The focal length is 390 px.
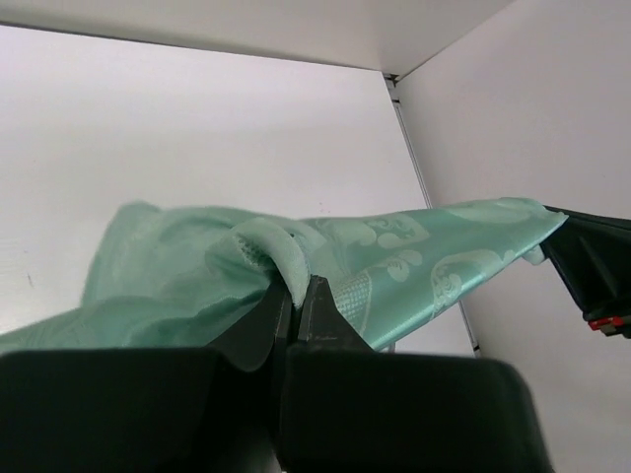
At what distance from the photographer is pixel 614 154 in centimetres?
64.9

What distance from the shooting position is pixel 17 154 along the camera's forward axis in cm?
44.0

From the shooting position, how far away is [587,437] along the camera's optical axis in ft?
2.491

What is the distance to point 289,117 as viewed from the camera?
27.34 inches

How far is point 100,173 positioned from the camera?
0.484 metres

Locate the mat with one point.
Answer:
(394,256)

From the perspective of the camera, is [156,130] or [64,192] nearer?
[64,192]

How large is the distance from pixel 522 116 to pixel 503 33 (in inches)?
6.66

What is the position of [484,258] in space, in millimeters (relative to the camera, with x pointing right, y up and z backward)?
(91, -10, -207)

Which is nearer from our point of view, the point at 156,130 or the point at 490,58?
the point at 156,130

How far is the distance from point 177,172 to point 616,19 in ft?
2.394

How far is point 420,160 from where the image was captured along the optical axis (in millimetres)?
939

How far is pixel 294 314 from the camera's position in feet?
0.340

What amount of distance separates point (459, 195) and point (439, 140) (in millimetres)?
137

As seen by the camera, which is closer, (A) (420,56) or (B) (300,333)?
(B) (300,333)

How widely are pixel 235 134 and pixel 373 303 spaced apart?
20.41 inches

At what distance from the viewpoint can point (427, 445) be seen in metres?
0.029

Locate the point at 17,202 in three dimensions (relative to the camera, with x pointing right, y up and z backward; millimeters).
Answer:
(-334, 42, -428)
